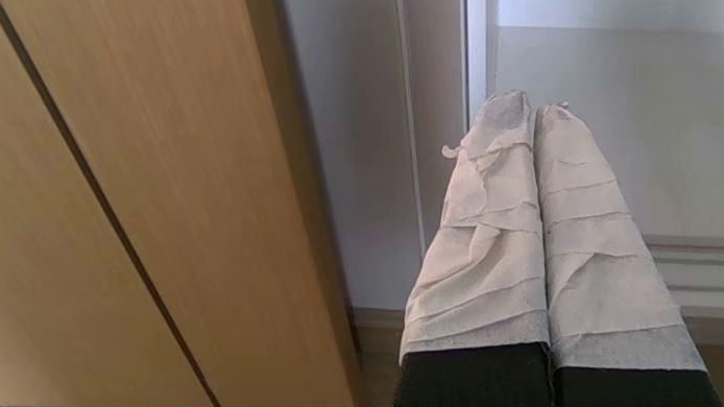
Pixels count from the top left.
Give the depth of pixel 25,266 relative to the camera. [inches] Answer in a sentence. The distance from the camera to pixel 25,266 is 27.0 in.
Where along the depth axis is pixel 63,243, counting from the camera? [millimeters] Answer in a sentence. Along the camera's viewing axis, pixel 63,243 is 650 mm out.
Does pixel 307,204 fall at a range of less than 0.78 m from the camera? Yep
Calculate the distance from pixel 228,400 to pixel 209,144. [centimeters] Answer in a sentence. The distance of pixel 228,400 from pixel 209,144 is about 41.6 cm.
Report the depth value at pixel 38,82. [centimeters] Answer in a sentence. The camera is separated from pixel 38,82 by 49.8 cm.
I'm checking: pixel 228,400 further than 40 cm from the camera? Yep
